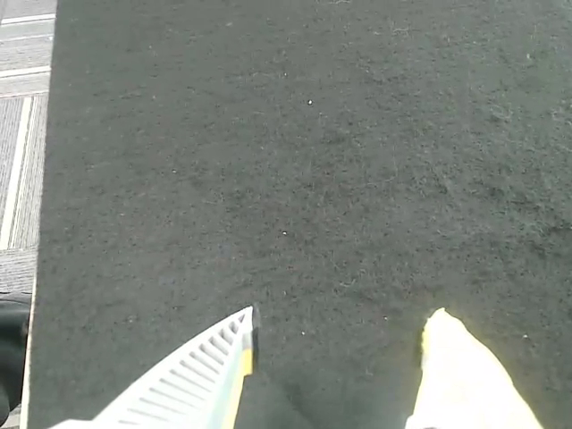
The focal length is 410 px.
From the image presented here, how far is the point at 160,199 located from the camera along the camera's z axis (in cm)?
17.7

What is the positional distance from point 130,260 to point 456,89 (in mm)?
171

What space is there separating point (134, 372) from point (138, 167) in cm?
8.5

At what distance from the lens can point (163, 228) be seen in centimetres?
17.2

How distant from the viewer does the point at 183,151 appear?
18.5cm

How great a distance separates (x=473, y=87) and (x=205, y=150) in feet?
0.440

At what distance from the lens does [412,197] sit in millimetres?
179

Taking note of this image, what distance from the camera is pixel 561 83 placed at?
0.201m

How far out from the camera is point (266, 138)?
18.8 cm

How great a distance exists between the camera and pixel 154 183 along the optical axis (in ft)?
0.589

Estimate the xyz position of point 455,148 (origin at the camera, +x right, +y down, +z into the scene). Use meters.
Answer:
(0.082, -0.028, 0.188)

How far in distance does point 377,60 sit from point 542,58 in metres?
0.084

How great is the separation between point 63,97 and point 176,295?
111mm

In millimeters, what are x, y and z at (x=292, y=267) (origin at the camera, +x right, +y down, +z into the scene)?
(7, 24, 167)

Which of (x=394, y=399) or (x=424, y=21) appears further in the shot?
(x=424, y=21)

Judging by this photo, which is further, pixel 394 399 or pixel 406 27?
pixel 406 27

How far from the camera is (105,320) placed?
0.159 metres

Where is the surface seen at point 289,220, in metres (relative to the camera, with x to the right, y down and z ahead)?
(0.005, 0.004, 0.174)

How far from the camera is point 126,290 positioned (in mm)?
163

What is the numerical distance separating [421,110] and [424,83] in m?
0.016
